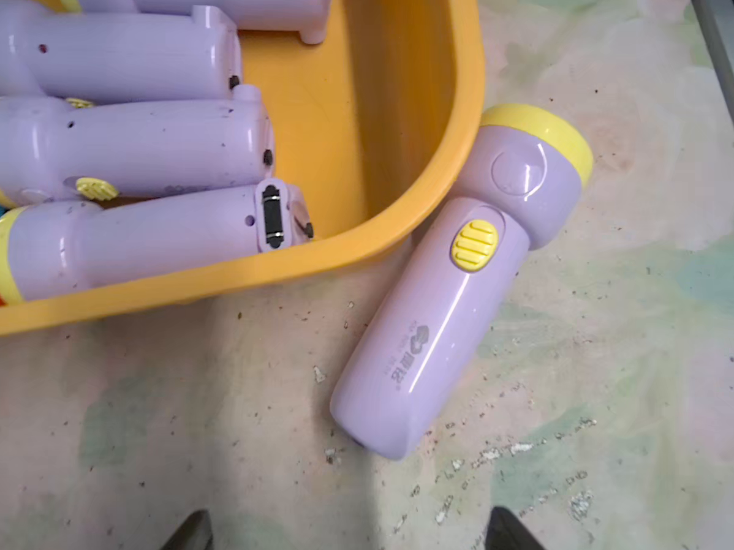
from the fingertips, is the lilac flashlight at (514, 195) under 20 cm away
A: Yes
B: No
A
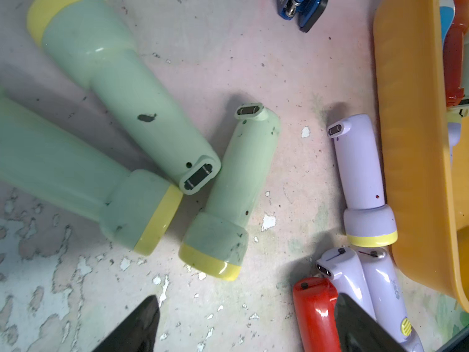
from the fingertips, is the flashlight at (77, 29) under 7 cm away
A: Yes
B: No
B
